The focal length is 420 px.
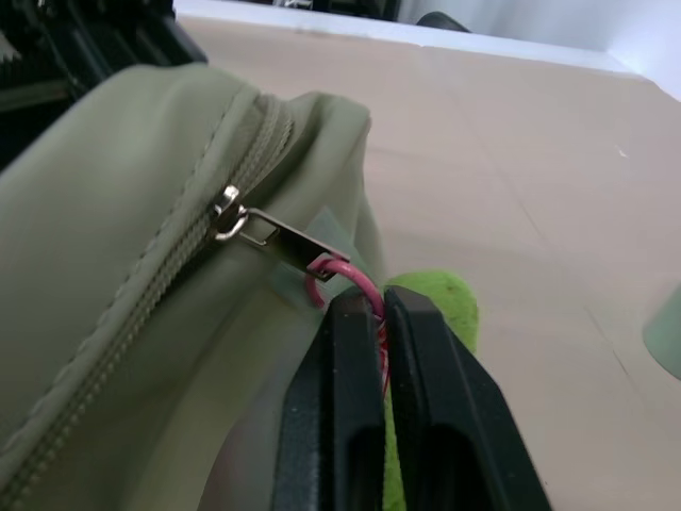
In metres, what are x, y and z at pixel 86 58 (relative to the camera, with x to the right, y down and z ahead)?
(-0.063, -0.050, 0.104)

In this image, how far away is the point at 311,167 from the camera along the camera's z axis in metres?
0.105

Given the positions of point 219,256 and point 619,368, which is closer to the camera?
point 219,256

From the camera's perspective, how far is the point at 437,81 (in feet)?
1.691

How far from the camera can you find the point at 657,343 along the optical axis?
243mm

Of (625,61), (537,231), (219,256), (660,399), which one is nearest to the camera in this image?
(219,256)

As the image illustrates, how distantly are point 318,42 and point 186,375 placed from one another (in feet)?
1.875

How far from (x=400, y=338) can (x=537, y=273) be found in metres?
0.240

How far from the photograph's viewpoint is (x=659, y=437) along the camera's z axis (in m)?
0.210

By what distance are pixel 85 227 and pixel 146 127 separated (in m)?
0.026

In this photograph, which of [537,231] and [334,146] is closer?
[334,146]

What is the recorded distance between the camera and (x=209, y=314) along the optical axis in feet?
0.281

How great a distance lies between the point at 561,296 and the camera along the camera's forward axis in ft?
0.882

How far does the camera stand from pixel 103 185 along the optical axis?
0.228 feet

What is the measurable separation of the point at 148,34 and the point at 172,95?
0.039 metres

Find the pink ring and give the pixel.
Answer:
[347,280]

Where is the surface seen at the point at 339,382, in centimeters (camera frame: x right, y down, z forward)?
(0.1, 2.0, 6.5)

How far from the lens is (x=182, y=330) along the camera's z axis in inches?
3.31

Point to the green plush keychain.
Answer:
(455, 302)
